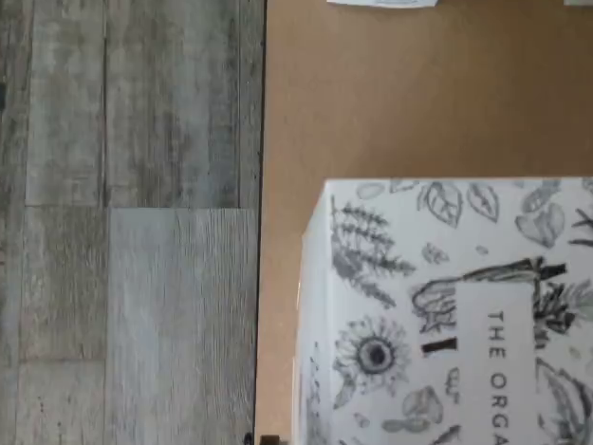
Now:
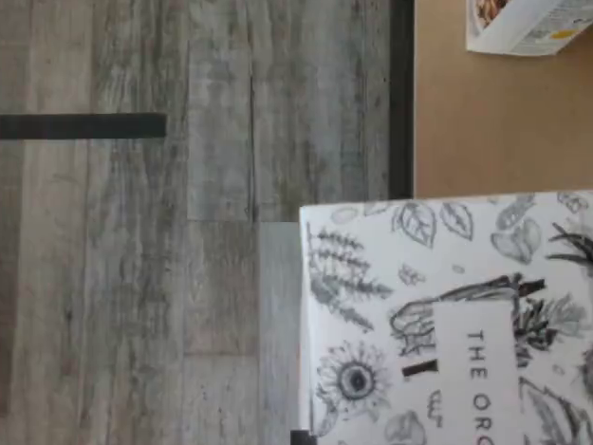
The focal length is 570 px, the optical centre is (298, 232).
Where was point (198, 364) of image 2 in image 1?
[35, 371]
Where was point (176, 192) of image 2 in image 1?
[13, 172]
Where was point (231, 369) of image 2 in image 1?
[74, 377]
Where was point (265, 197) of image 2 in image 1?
[118, 178]
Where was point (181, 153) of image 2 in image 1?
[21, 127]
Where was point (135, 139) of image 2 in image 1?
out of view
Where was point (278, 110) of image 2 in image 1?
[136, 78]
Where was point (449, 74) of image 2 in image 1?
[304, 29]
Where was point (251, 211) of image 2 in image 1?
[102, 194]
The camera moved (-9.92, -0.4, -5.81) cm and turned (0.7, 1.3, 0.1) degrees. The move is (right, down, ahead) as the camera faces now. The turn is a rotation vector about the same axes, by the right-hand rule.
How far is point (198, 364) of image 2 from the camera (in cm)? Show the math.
In image 1: (35, 371)
Lens distortion: small
With the camera's turn undone = (35, 371) rotated by (-0.7, -1.3, -0.1) degrees = (19, 380)
Disparity in x = 19 − 198 = -179 px
Pixels from centre = 19 − 298 = -279 px
Depth = (focal length × move right − pixels from centre × move ahead) ÷ disparity = (570 × (-9.92) − (-279) × (-5.81)) ÷ (-179) = (-5654.4 − 1620.99) ÷ (-179) = -7275.39 ÷ (-179) = 40.6 cm
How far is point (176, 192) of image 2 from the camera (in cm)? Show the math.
In image 1: (13, 172)
Lens distortion: small
With the camera's turn undone = (13, 172) rotated by (-0.7, -1.3, -0.1) degrees = (-3, 179)
Disparity in x = -3 − 176 = -179 px
Pixels from centre = -3 − 298 = -301 px
Depth = (focal length × move right − pixels from centre × move ahead) ÷ disparity = (570 × (-9.92) − (-301) × (-5.81)) ÷ (-179) = (-5654.4 − 1748.81) ÷ (-179) = -7403.21 ÷ (-179) = 41.4 cm
